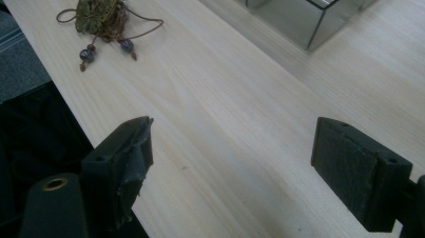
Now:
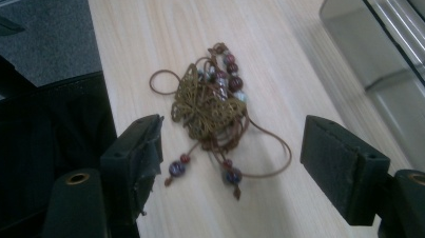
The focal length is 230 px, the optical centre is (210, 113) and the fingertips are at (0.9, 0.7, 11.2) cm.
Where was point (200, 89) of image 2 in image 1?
[90, 3]
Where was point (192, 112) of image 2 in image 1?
[88, 18]
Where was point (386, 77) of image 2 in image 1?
out of view
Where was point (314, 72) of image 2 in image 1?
out of view
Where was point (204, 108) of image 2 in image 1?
[95, 12]
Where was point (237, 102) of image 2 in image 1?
out of view
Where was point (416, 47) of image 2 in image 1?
out of view
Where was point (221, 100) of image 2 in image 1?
out of view
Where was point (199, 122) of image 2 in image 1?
[94, 21]
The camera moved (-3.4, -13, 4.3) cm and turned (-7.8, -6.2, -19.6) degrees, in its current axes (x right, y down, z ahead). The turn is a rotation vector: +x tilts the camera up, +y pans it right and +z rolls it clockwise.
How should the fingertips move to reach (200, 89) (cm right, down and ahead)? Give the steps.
In image 1: (90, 3)
Lens distortion: small
Corrected for the turn = (90, 3) rotated by (7.8, 6.2, 19.6) degrees = (161, -65)
Disparity in y = -65 - 89 = -154 px
Pixels from centre = -65 - 113 = -178 px
Depth = (focal length * move down - pixels from centre * move ahead) / disparity = (230 * (-13) - (-178) * 4.3) / (-154) = (-2990 - (-765.4)) / (-154) = -2224.6 / (-154) = 14.4 cm
Right of the camera = (x - centre x) * depth / focal length = (200 - 210) * 14.4 / 230 = -0.6 cm
Down from the camera = (y - centre y) * depth / focal length = (89 - 113) * 14.4 / 230 = -1.5 cm
From the fingertips = (right, down, depth) - fingertips = (-0.6, -1.5, 14.4) - (0.9, 0.7, 11.2) = (-1.5, -2.2, 3.2) cm
Between the fingers? no
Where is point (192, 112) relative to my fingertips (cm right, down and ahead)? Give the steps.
In image 1: (88, 18)
Lens distortion: small
Corrected for the turn = (88, 18) rotated by (7.8, 6.2, 19.6) degrees = (154, -49)
Disparity in y = -49 - 112 = -161 px
Pixels from centre = -49 - 113 = -162 px
Depth = (focal length * move down - pixels from centre * move ahead) / disparity = (230 * (-13) - (-162) * 4.3) / (-161) = (-2990 - (-696.6)) / (-161) = -2293.4 / (-161) = 14.2 cm
Right of the camera = (x - centre x) * depth / focal length = (192 - 210) * 14.2 / 230 = -1.1 cm
Down from the camera = (y - centre y) * depth / focal length = (112 - 113) * 14.2 / 230 = -0.1 cm
From the fingertips = (right, down, depth) - fingertips = (-1.1, -0.1, 14.2) - (0.9, 0.7, 11.2) = (-2.0, -0.8, 3.0) cm
Between the fingers? no
